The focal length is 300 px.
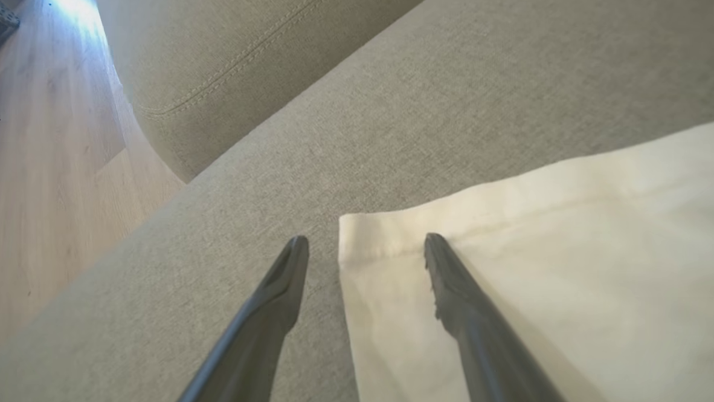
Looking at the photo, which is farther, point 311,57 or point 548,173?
point 311,57

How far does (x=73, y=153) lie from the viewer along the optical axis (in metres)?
0.962

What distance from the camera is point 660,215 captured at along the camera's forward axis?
3.03 inches

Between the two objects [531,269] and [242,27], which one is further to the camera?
[242,27]

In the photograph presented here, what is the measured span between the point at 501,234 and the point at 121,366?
0.568 feet

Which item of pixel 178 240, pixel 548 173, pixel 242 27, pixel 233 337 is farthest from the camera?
pixel 242 27

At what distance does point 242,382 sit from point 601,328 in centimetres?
8.7

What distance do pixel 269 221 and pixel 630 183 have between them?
132 millimetres

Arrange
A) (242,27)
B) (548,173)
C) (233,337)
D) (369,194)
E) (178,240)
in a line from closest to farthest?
(233,337) → (548,173) → (369,194) → (178,240) → (242,27)

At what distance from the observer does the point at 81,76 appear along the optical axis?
1.184 meters

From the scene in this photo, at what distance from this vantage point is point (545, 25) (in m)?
0.126

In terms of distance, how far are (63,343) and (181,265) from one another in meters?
0.093

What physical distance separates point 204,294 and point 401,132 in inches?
4.39

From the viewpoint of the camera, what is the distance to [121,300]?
152 mm

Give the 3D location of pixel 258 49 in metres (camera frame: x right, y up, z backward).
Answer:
(-0.087, 0.135, -0.270)

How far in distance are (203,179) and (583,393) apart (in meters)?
0.194

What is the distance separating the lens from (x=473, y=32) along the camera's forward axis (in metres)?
0.140

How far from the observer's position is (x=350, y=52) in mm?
293

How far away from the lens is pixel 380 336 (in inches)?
3.66

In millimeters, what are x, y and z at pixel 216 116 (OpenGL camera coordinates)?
(-130, 78, -281)

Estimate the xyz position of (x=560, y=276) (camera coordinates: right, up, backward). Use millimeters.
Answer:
(58, -22, -81)

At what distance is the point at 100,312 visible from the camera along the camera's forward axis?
155 mm

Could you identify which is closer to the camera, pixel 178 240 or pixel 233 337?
pixel 233 337
